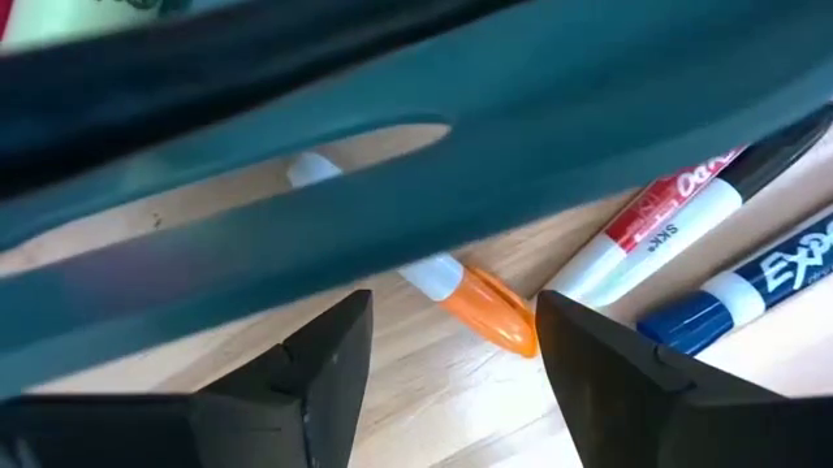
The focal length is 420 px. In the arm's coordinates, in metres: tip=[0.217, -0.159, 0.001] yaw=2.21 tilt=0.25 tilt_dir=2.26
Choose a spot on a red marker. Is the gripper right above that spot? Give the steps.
Red marker: pixel (639, 219)
Where the gripper would land: (452, 303)
Error right in the image ~ 0.054 m
Error up in the image ~ 0.020 m
Image right, in the arm's axes = (cos(yaw), sin(yaw)) = (cos(2.21), sin(2.21)) = (-0.597, 0.803)
Image up, in the arm's axes = (-sin(yaw), cos(yaw)) = (-0.803, -0.597)
Move = error right * image right + error up * image up = 0.054 * (-0.597, 0.803) + 0.020 * (-0.803, -0.597) = (-0.048, 0.031) m
Goal = tip + move = (0.217, -0.159) + (-0.048, 0.031) = (0.169, -0.128) m
Length of the move = sqrt((-0.048)**2 + 0.031**2) = 0.057 m
Lined up (within 0.02 m)? 0.057 >= 0.02, so no
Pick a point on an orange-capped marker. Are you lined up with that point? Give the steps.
Orange-capped marker: pixel (488, 306)
Where the gripper would land: (452, 303)
Error right in the image ~ 0.010 m
Error up in the image ~ -0.003 m
Image right, in the arm's axes = (cos(yaw), sin(yaw)) = (cos(2.21), sin(2.21)) = (-0.597, 0.803)
Image up, in the arm's axes = (-sin(yaw), cos(yaw)) = (-0.803, -0.597)
Move = error right * image right + error up * image up = 0.010 * (-0.597, 0.803) + (-0.003) * (-0.803, -0.597) = (-0.004, 0.010) m
Goal = tip + move = (0.217, -0.159) + (-0.004, 0.010) = (0.213, -0.149) m
Length of the move = sqrt((-0.004)**2 + 0.010**2) = 0.011 m
Lined up (within 0.02 m)? 0.011 < 0.02, so yes
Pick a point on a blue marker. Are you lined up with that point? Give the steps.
Blue marker: pixel (742, 293)
Where the gripper would land: (452, 303)
Error right in the image ~ 0.093 m
Error up in the image ~ -0.006 m, ignoring height (the point only appears above the landing spot because of the viewpoint)
Image right, in the arm's axes = (cos(yaw), sin(yaw)) = (cos(2.21), sin(2.21)) = (-0.597, 0.803)
Image up, in the arm's axes = (-sin(yaw), cos(yaw)) = (-0.803, -0.597)
Move = error right * image right + error up * image up = 0.093 * (-0.597, 0.803) + (-0.006) * (-0.803, -0.597) = (-0.051, 0.078) m
Goal = tip + move = (0.217, -0.159) + (-0.051, 0.078) = (0.166, -0.081) m
Length of the move = sqrt((-0.051)**2 + 0.078**2) = 0.093 m
Lined up (within 0.02 m)? 0.093 >= 0.02, so no
